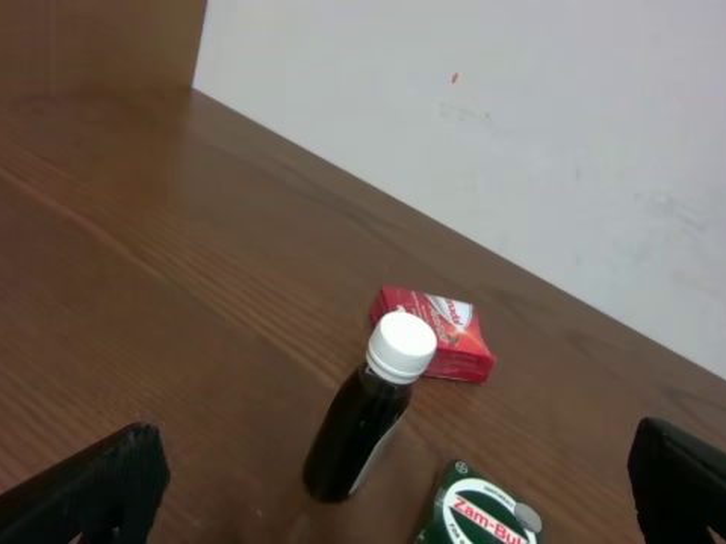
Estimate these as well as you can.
Query: What is the current distance between the fingertips and the white cap seen at [401, 349]?
Result: 5 inches
Query: In the wrist cam view, is the green Zam-Buk box seen at [478, 516] up or down from where the gripper points, and by how much?
Result: 6 inches down
Query: Measure the sideways offset of the green Zam-Buk box seen at [478, 516] from the jaws.
Result: 2 inches right
Query: Quick one: is the red box seen at [462, 361] leftward of the tool tip?
Result: no
Query: What is the depth value of the red box seen at [462, 361]?
Result: 15 inches
Query: Find the distance between the dark bottle and the camera.
Result: 9 inches
